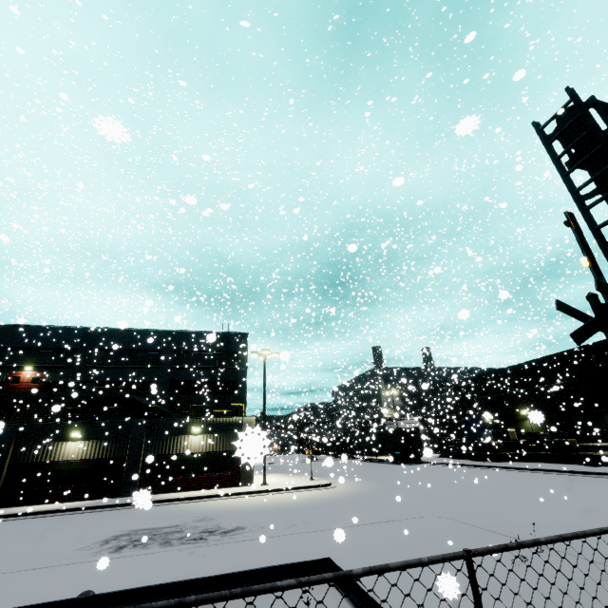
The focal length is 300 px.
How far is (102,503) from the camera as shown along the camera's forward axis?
18.0m

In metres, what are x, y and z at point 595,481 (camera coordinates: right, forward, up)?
(17.09, 17.84, -10.40)

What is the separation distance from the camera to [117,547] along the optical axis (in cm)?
1041

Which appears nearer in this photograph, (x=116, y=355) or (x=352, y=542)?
(x=352, y=542)

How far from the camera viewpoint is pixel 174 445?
74.7 ft

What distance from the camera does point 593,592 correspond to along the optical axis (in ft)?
17.4

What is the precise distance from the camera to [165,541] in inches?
428

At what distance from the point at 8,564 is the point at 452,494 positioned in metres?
18.6

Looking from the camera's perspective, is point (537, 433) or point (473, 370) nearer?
point (537, 433)

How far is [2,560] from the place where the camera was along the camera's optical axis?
32.2 ft

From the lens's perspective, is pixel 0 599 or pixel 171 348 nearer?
pixel 0 599

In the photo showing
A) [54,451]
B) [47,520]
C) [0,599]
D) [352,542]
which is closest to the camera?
[0,599]

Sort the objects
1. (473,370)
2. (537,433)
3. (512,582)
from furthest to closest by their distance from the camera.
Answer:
(473,370) → (537,433) → (512,582)

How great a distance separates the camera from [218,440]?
77.6 ft

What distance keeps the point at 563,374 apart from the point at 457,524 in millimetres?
35436

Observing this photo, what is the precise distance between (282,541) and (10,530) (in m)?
14.0

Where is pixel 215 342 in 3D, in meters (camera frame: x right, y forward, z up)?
(-10.14, 34.72, -4.39)

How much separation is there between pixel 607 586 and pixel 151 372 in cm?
3393

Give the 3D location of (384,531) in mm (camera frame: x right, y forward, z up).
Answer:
(2509, 9500, -7110)

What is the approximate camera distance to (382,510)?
1355 centimetres

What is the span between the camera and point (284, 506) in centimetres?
1566

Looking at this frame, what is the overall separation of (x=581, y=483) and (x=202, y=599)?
2463 cm

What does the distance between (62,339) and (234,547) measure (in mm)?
31767
